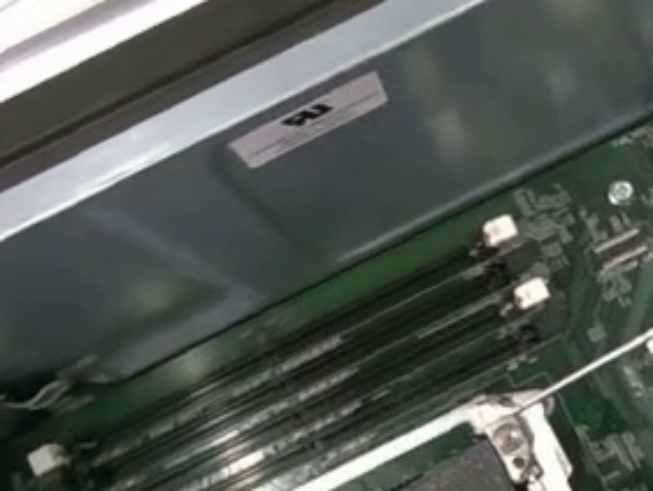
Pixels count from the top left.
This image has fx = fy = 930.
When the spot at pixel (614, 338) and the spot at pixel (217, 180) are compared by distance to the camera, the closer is the spot at pixel (217, 180).
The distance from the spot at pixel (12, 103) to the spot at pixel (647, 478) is 20 cm.
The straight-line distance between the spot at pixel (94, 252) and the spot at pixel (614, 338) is 15 cm.
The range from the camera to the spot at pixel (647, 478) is 26 cm.
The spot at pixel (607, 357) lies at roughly 27 cm from the camera.
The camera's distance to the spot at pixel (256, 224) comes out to 22 cm.
